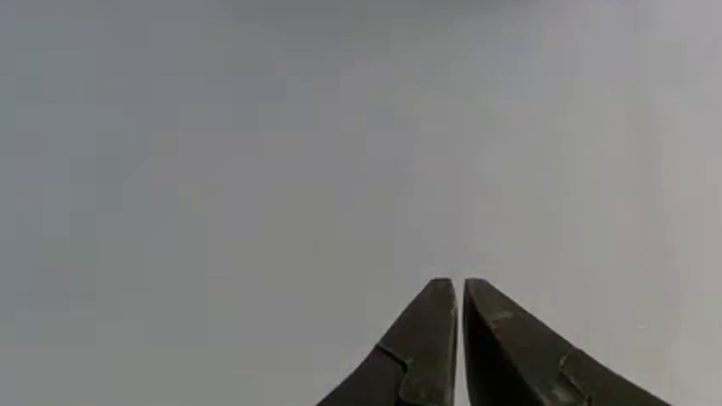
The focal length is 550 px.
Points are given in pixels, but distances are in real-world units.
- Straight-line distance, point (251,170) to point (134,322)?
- roughly 6.3 cm
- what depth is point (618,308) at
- roughly 20.2 cm
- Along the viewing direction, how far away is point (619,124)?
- roughly 20.5 cm
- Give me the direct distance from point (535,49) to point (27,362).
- roughly 20.4 cm
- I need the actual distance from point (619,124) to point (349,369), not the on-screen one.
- roughly 13.8 cm
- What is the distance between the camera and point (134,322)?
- roughly 18.7 cm
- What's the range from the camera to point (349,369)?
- roughly 19.2 cm
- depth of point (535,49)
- roughly 20.5 cm
